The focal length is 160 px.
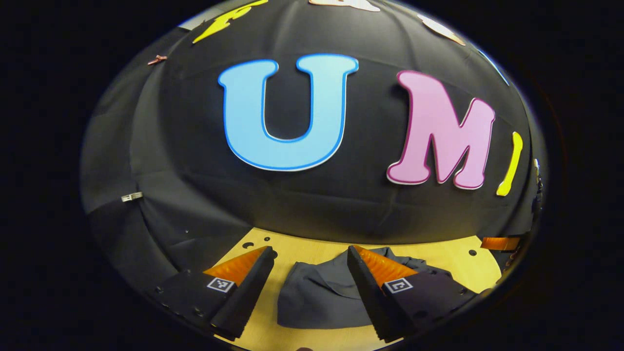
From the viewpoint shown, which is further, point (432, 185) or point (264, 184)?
point (264, 184)

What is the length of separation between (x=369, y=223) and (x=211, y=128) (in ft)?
1.815

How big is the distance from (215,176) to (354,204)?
43.4cm

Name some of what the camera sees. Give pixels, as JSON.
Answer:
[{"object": "dark grey garment", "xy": [317, 297]}]

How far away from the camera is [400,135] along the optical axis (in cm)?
28.2

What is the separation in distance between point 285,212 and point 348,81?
0.435 metres

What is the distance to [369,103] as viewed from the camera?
26.9 centimetres

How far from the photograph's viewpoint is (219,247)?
57.4cm

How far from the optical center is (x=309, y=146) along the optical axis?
330mm

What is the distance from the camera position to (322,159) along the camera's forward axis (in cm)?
33.9

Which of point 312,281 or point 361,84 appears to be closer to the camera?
point 361,84

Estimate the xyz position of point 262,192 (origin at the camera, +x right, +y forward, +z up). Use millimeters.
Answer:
(-143, 434, -45)

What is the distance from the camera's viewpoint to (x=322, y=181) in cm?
37.3

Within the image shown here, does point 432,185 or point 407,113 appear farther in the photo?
point 432,185

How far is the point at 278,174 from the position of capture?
15.18 inches

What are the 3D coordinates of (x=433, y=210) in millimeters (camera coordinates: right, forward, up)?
(353, 344, -104)

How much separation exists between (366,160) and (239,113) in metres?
0.323

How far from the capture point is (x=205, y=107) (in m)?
0.323
